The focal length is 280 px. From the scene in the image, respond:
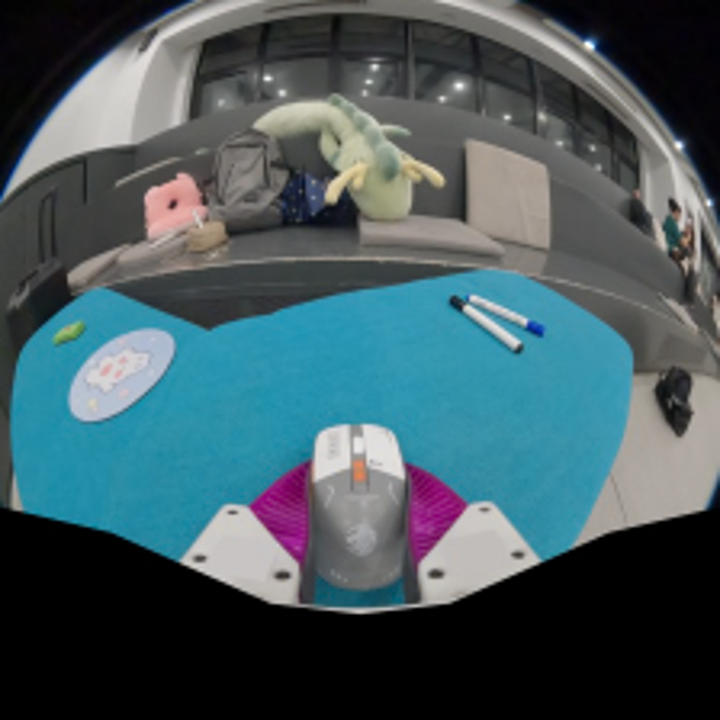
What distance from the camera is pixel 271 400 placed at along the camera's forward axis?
258 mm

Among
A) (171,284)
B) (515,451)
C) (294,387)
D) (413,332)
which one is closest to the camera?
(515,451)

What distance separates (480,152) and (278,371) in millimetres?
1244

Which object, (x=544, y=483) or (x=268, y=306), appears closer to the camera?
(x=544, y=483)

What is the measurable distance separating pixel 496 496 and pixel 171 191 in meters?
1.41

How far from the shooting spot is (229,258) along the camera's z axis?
65.9 centimetres

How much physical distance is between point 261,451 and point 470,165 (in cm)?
127.0

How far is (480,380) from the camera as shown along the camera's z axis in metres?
0.29

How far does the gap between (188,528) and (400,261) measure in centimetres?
65.9

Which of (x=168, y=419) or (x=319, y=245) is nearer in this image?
(x=168, y=419)

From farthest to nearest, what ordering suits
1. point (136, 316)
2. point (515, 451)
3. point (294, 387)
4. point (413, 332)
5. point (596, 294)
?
1. point (596, 294)
2. point (136, 316)
3. point (413, 332)
4. point (294, 387)
5. point (515, 451)

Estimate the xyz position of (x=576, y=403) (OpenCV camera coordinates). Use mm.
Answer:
(266, 55, 265)

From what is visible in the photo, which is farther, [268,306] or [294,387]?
[268,306]

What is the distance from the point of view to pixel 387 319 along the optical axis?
39.1cm

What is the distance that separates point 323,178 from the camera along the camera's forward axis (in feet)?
3.19

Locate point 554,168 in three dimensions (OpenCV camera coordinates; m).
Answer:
(1.458, -1.428, 1.313)

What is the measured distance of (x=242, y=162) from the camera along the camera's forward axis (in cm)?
80.5

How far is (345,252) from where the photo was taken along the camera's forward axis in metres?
0.68

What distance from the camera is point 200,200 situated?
954 mm

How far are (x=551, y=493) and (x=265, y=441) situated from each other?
25.1 centimetres

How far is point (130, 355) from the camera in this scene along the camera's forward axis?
299mm

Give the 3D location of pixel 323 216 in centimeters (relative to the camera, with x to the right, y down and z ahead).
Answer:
(-14.8, -56.3, 101.1)

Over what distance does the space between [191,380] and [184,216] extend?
0.98m
